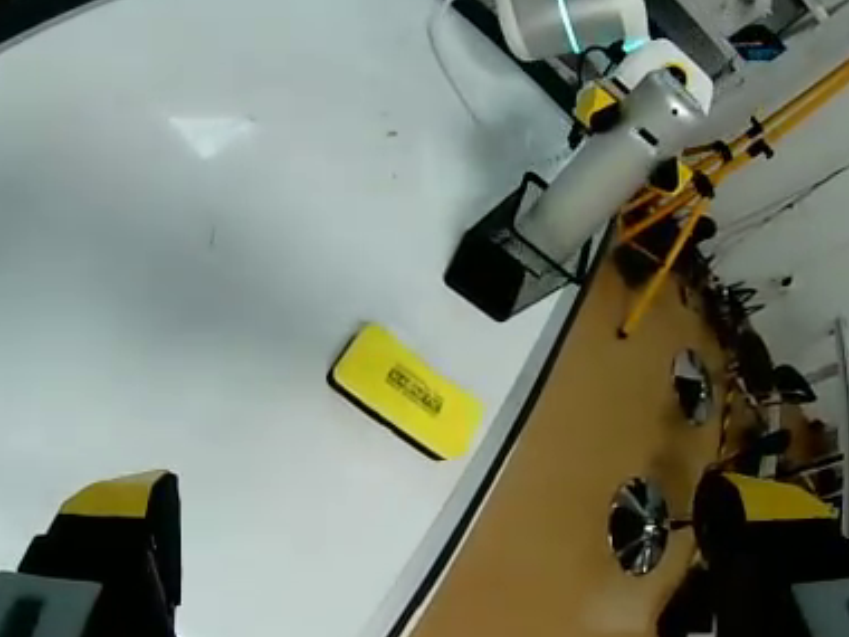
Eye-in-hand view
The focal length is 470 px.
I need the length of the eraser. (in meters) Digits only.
0.113

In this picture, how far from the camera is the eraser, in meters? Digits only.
0.323

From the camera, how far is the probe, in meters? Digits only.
0.292

